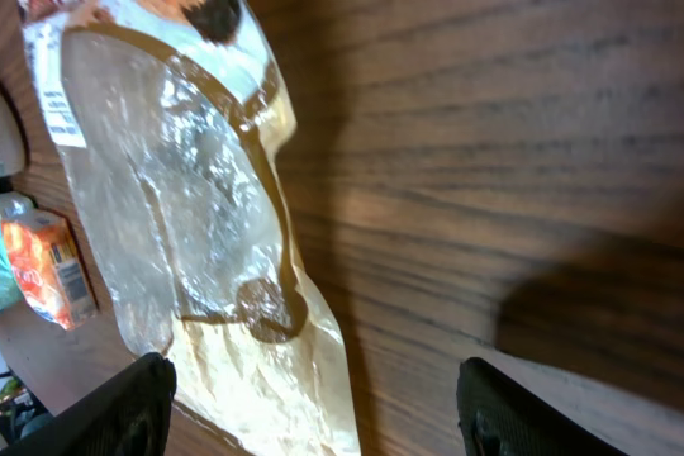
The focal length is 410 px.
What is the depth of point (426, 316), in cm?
11.1
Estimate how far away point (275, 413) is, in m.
0.136
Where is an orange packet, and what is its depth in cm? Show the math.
Pixel: (42, 251)
Edges: (27, 211), (69, 329)
Size in pixels = √((69 − 27)² + (329 − 211)²) = 125 px
Real size ≈ 8.5 cm
Distance from the camera = focal length × real size / size in pixels = 410 × 8.5 / 125 = 27.9 cm
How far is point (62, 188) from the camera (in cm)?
24.8
